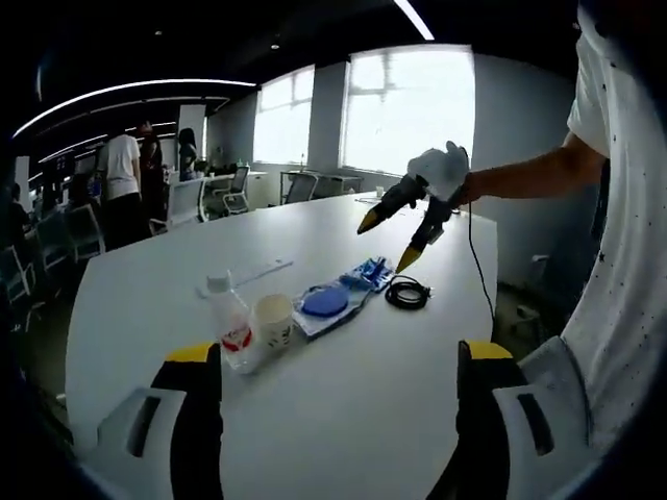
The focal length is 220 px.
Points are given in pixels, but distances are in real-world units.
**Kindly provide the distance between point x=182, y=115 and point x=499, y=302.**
Somewhere around 715.6 centimetres.

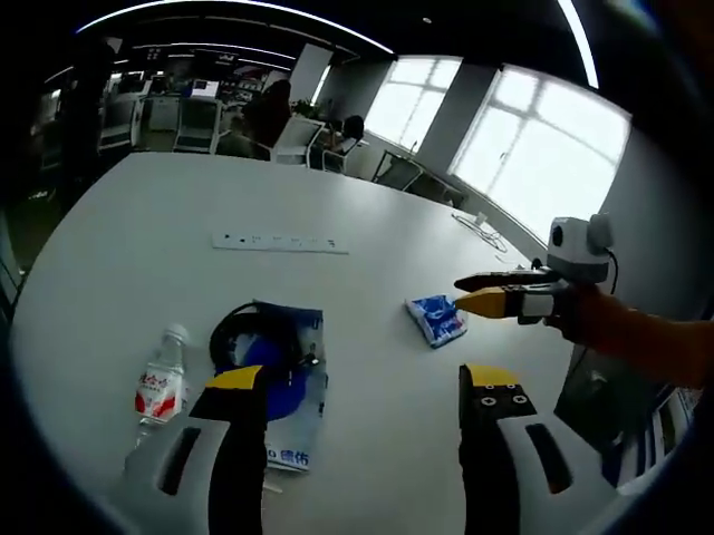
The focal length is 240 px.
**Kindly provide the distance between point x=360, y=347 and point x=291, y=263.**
Somewhere around 19.8 centimetres.

